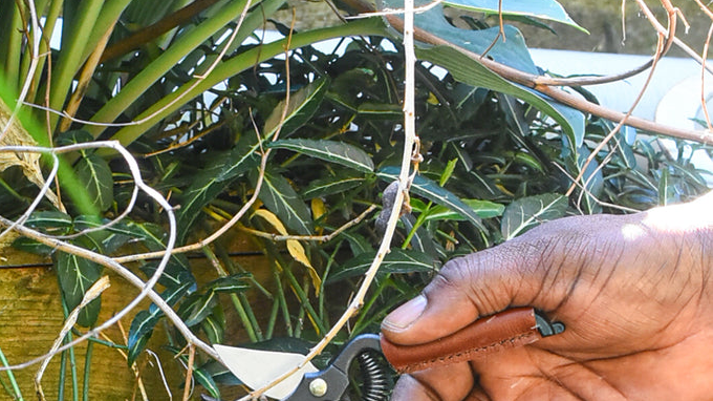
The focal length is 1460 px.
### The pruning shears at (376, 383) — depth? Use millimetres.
787 mm from the camera.

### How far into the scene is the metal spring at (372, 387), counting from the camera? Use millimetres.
Close to 787 mm.

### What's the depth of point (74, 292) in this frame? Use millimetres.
Roughly 788 mm from the viewpoint.

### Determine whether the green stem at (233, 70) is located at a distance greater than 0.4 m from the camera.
yes

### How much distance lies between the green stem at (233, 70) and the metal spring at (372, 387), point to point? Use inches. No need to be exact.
I'd say 8 in.

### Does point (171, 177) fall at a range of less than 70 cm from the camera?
no

